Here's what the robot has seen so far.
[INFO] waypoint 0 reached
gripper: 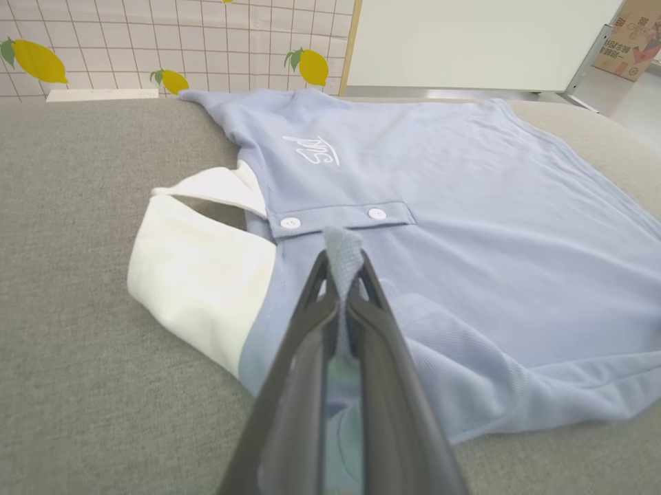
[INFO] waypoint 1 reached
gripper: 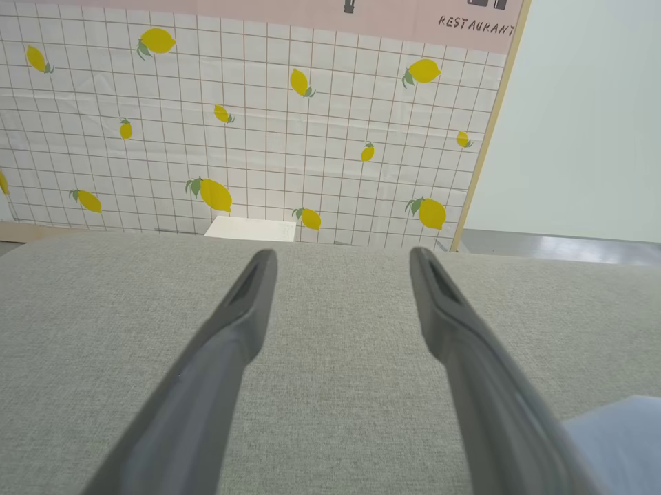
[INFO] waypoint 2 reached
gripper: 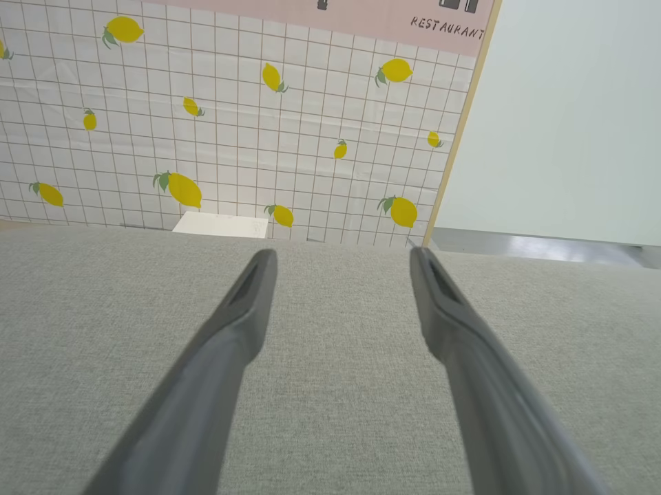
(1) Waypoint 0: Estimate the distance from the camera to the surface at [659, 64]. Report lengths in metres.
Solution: 2.485
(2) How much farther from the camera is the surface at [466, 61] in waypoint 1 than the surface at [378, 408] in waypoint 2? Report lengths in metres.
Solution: 0.520
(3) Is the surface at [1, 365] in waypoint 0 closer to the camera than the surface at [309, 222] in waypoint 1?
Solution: Yes
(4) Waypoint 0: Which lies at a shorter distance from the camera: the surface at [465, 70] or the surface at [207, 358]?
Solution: surface at [207, 358]
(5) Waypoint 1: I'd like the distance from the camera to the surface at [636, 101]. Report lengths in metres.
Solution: 0.946
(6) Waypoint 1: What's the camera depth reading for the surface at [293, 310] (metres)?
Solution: 0.297
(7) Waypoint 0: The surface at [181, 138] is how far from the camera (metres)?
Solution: 0.290
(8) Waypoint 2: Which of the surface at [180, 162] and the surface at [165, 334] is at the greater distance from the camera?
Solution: surface at [180, 162]
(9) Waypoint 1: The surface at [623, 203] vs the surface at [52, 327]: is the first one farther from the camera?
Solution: Yes
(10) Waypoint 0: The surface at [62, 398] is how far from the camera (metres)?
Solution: 0.151
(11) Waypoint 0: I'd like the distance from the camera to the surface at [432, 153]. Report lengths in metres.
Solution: 0.340
